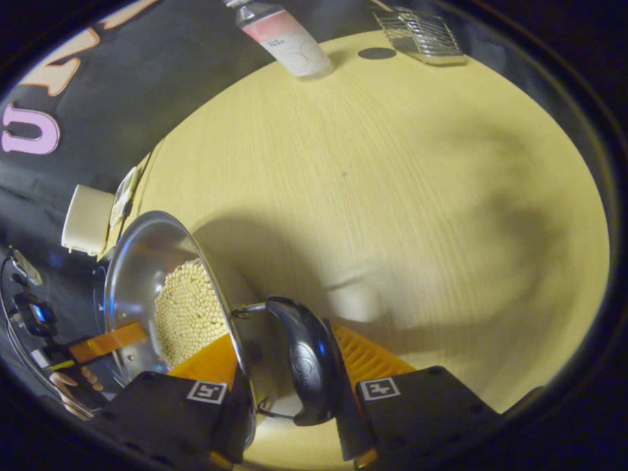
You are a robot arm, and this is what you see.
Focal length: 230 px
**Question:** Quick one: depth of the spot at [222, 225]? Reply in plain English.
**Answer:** Roughly 21.5 cm from the viewpoint.

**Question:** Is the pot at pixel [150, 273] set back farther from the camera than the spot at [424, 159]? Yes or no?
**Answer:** yes

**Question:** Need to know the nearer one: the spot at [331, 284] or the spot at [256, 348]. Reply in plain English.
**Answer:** Should be the spot at [256, 348].

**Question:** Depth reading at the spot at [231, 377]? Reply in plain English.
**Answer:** I'd estimate 7.0 cm.

